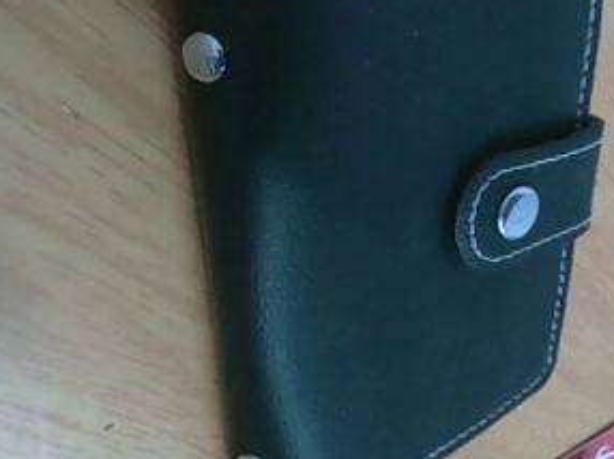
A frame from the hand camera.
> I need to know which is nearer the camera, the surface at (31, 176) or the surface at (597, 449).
the surface at (31, 176)
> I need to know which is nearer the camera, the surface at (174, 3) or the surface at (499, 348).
the surface at (174, 3)
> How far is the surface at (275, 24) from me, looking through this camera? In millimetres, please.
around 111 millimetres
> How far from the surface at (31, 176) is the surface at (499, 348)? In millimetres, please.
around 97 millimetres
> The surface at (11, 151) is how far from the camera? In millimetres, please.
around 112 millimetres
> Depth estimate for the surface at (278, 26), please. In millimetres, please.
around 111 millimetres
